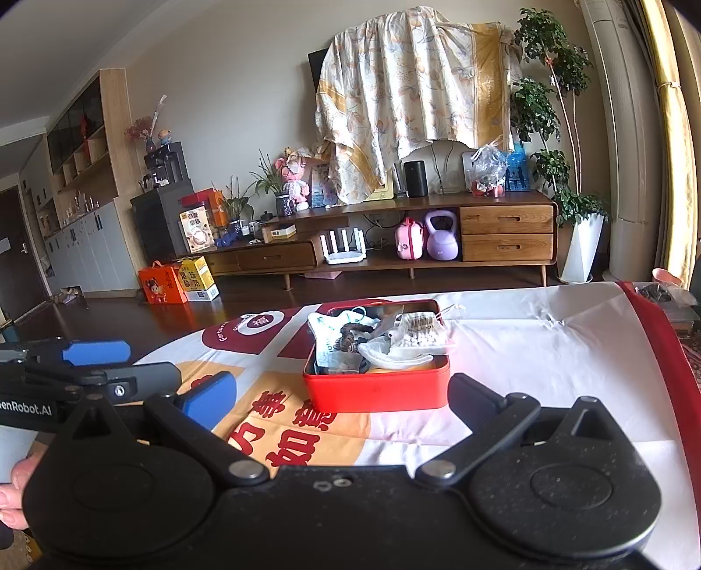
For the spot at pixel 370,265 versus the spot at pixel 285,331, closer to the camera is the spot at pixel 285,331.
In camera coordinates, the spot at pixel 504,195 has a depth of one hundred fifty-two centimetres.
The depth of the spot at pixel 173,218 is two hundred twenty-one centimetres.
Looking through the camera, the spot at pixel 582,154 is about one hundred twenty-seven centimetres away.
